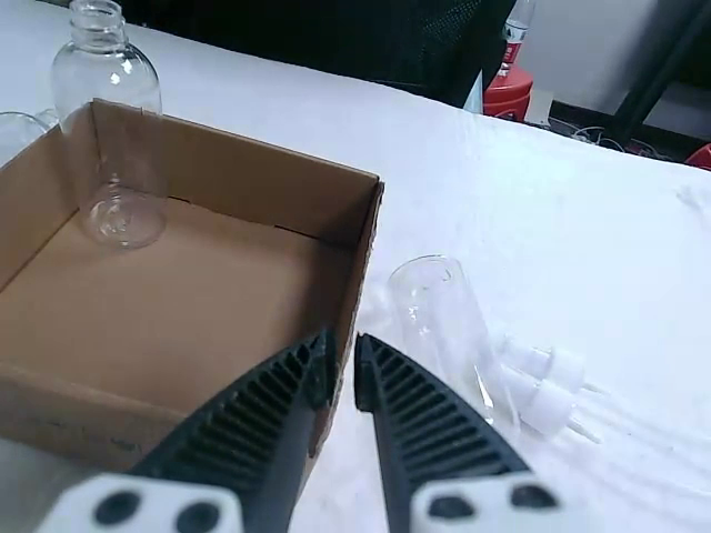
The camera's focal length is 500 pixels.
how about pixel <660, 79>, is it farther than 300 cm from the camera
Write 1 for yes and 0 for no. 0
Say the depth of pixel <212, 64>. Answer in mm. 396 mm
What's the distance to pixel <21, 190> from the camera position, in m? 0.212 m
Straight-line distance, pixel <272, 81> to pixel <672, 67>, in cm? 187.1 cm
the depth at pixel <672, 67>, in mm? 1764 mm
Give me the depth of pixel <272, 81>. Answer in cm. 40.0 cm
